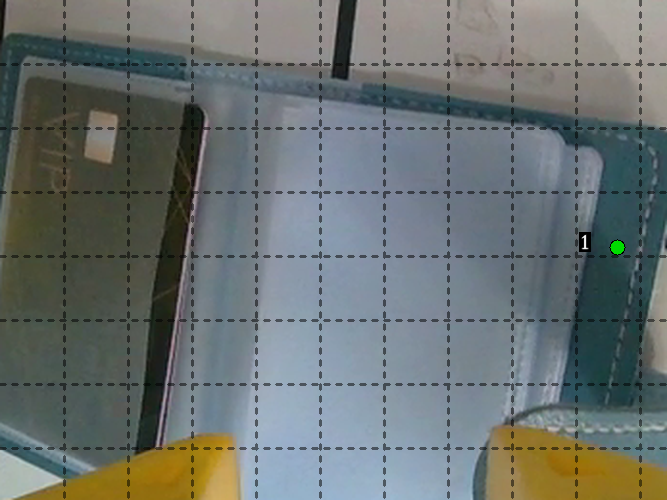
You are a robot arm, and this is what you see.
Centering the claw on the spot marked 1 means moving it 4.3 cm right and 0.8 cm up.
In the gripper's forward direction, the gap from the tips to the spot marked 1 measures 4.1 cm.
